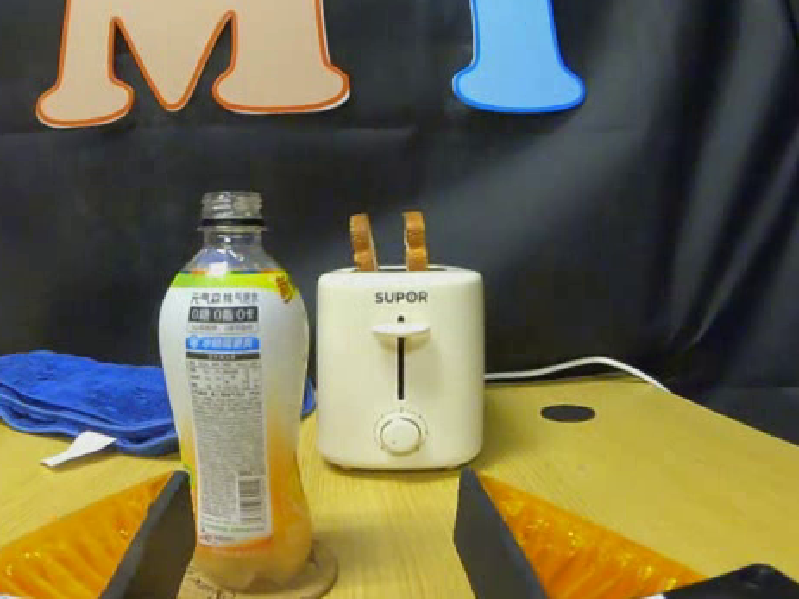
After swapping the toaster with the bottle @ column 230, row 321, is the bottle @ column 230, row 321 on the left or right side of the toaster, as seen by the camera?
Right.

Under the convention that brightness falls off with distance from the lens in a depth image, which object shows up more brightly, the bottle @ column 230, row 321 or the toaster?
The bottle.

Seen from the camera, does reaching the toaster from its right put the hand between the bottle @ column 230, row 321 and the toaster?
No.

